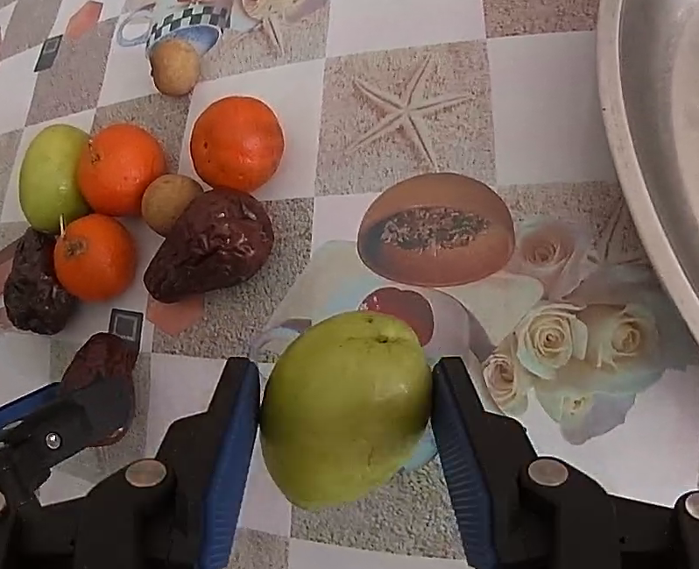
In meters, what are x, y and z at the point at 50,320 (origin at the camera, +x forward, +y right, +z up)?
(0.206, -0.128, -0.018)

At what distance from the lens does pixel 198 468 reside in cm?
8.1

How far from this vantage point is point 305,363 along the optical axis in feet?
0.370

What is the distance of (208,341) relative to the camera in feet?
0.650

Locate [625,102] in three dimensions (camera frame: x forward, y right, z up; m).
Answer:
(0.133, 0.079, 0.050)

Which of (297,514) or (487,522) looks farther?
(297,514)

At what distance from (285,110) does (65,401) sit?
0.139 m

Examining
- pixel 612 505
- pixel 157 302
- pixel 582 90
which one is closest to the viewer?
pixel 612 505

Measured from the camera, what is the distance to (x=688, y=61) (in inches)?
6.14

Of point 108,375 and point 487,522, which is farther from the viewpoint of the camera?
point 108,375

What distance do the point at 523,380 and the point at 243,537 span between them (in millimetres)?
112

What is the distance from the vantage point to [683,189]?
15.1 centimetres

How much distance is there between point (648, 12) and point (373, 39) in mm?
109

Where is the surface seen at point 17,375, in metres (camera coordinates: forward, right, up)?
(0.234, -0.167, -0.050)

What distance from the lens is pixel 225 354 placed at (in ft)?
0.638

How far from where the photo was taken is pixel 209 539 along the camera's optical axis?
2.80 inches

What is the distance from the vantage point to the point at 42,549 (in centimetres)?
6.4

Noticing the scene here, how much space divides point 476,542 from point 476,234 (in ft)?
0.375

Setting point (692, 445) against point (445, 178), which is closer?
point (692, 445)

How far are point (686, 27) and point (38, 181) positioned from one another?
276 millimetres

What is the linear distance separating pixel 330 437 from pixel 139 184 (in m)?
0.141

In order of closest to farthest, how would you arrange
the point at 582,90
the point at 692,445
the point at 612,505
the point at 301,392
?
1. the point at 612,505
2. the point at 301,392
3. the point at 692,445
4. the point at 582,90

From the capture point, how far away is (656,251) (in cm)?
12.2
